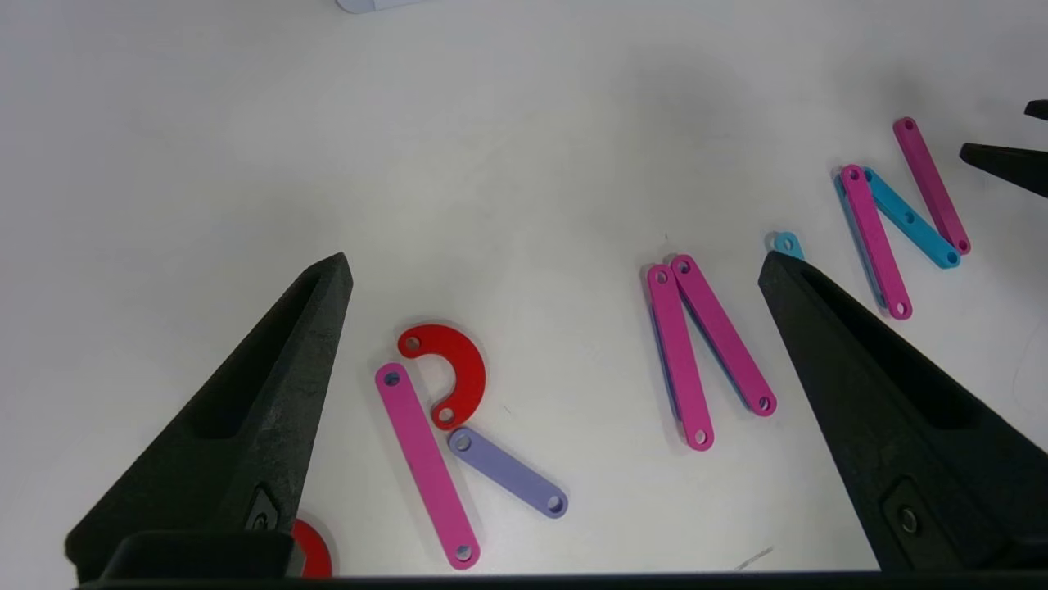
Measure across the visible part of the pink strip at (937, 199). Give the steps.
Real size ≈ 12.7 cm
Endpoints: (901, 119), (962, 254)
Size in the image = sqrt((962 - 901)^2 + (254 - 119)^2) = 148 px
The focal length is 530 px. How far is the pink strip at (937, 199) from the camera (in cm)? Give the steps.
Depth = focal length * real size / size in the image = 530 * 12.7 / 148 = 45.5 cm
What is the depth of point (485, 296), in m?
0.357
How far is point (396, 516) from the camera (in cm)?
31.9
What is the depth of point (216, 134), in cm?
34.3
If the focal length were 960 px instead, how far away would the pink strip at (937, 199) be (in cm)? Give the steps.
Depth = focal length * real size / size in the image = 960 * 12.7 / 148 = 82.4 cm
